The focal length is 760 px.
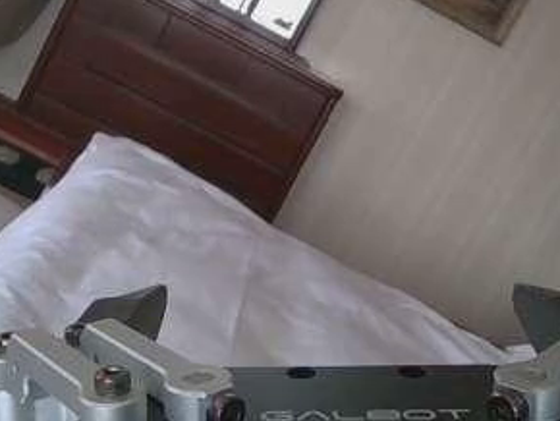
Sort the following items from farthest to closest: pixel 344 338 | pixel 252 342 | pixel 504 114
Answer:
pixel 504 114 > pixel 344 338 > pixel 252 342

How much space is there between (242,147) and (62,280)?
2.167 meters

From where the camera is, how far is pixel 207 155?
313.3 centimetres

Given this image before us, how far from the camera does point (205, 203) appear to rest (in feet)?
5.021

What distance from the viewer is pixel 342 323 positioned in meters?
1.323

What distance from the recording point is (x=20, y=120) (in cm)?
163.2

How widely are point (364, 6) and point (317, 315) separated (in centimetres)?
243.9

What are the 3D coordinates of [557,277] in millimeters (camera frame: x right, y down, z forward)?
(1381, 326, 3804)

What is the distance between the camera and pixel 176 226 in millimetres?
1348

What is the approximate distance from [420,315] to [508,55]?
7.217 ft

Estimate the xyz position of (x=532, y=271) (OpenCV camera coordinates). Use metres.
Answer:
(1.252, 0.296, 3.794)

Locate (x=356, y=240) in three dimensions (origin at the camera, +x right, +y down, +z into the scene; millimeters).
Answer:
(373, 138, 3732)

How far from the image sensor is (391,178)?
3.660 m

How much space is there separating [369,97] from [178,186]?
216.5 cm

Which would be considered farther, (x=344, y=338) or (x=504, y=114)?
(x=504, y=114)

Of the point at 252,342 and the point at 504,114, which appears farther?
the point at 504,114

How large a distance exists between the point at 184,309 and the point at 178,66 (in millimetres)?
2125

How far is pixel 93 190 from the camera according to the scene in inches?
52.41

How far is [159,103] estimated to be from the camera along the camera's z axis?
3.068 metres

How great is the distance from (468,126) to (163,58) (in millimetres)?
1502

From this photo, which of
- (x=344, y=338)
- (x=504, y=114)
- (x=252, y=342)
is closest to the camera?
(x=252, y=342)

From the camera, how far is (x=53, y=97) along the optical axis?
305.5 cm
